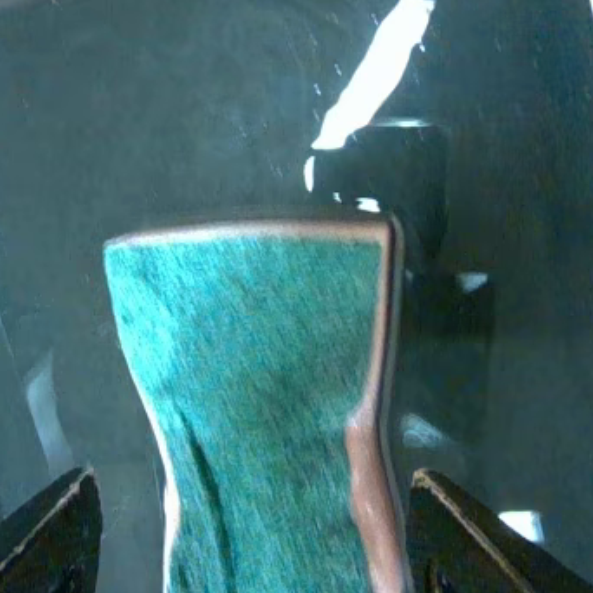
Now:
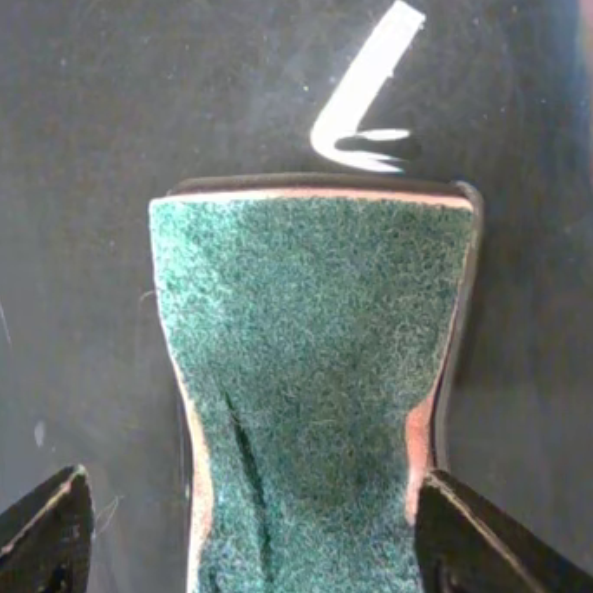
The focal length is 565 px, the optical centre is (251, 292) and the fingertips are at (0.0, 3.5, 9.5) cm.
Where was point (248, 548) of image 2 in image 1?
[209, 547]
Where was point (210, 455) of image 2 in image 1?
[173, 466]
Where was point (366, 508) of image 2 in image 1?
[308, 510]
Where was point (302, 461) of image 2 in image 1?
[244, 471]
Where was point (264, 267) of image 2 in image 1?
[203, 302]
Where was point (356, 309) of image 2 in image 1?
[283, 336]
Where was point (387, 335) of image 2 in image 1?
[313, 358]
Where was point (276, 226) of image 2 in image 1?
[210, 265]
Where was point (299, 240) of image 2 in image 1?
[229, 277]
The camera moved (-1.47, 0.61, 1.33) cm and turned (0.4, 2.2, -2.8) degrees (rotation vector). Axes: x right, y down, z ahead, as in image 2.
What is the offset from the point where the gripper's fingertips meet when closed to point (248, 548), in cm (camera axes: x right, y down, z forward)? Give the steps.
Same point in image 1: (209, 547)
Lens distortion: small
With the camera's turn undone = (209, 547) rotated by (-0.4, -2.2, 2.8) degrees = (174, 550)
Shift in x = 174 − 248 = -74 px
Pixels from centre = 174 − 251 = -77 px
Depth = (focal length × move right − pixels from centre × move ahead) / shift = (565 × (-1.47) − (-77) × 1.33) / (-74) = (-830.55 − (-102.41)) / (-74) = -728.14 / (-74) = 9.8 cm
Right of the camera = (x − centre x) × depth / focal length = (248 − 251) × 9.8 / 565 = -0.1 cm
Down from the camera = (y − centre y) × depth / focal length = (548 − 292) × 9.8 / 565 = 4.4 cm
From the fingertips = (right, down, depth) − fingertips = (-0.1, 4.4, 9.8) − (0.0, 3.5, 9.5) = (-0.1, 0.9, 0.3) cm
Between the fingers? maybe
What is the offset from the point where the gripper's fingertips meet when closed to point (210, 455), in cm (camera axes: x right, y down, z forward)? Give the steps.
Same point in image 1: (173, 466)
Lens distortion: small
With the camera's turn undone = (173, 466) rotated by (-0.4, -2.2, 2.8) degrees = (142, 467)
Shift in x = 142 − 210 = -68 px
Pixels from centre = 142 − 251 = -109 px
Depth = (focal length × move right − pixels from centre × move ahead) / shift = (565 × (-1.47) − (-109) × 1.33) / (-68) = (-830.55 − (-144.97)) / (-68) = -685.58 / (-68) = 10.1 cm
Right of the camera = (x − centre x) × depth / focal length = (210 − 251) × 10.1 / 565 = -0.7 cm
Down from the camera = (y − centre y) × depth / focal length = (455 − 292) × 10.1 / 565 = 2.9 cm
From the fingertips = (right, down, depth) − fingertips = (-0.7, 2.9, 10.1) − (0.0, 3.5, 9.5) = (-0.7, -0.6, 0.6) cm
Between the fingers? maybe
